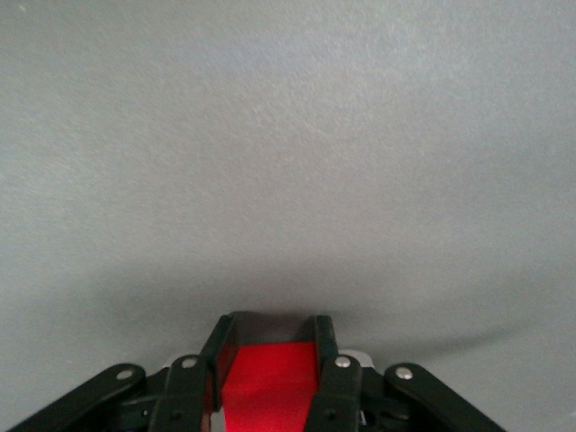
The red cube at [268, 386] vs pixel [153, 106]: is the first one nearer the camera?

yes

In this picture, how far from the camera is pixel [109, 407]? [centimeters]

9.8 cm

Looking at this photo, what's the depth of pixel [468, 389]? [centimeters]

16.2 cm

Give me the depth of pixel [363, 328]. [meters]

0.159 m

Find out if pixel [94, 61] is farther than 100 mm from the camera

yes

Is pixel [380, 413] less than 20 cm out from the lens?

yes

